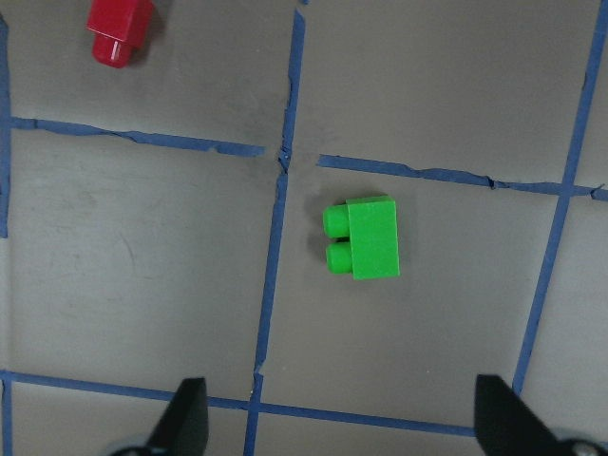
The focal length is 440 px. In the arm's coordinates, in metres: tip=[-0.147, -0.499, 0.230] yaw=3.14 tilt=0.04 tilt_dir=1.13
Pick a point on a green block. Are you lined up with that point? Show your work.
Green block: pixel (362, 223)
Where the gripper would land: (324, 261)
Error right in the image ~ 0.030 m
Error up in the image ~ 0.033 m
Image right, in the arm's axes = (cos(yaw), sin(yaw)) = (cos(3.14), sin(3.14)) = (-1.000, 0.002)
Image up, in the arm's axes = (-sin(yaw), cos(yaw)) = (-0.002, -1.000)
Move = error right * image right + error up * image up = 0.030 * (-1.000, 0.002) + 0.033 * (-0.002, -1.000) = (-0.030, -0.033) m
Target = tip + move = (-0.147, -0.499) + (-0.030, -0.033) = (-0.177, -0.532) m
Distance to move = sqrt((-0.030)**2 + (-0.033)**2) = 0.045 m
Lined up (within 0.02 m)? 0.045 >= 0.02, so no
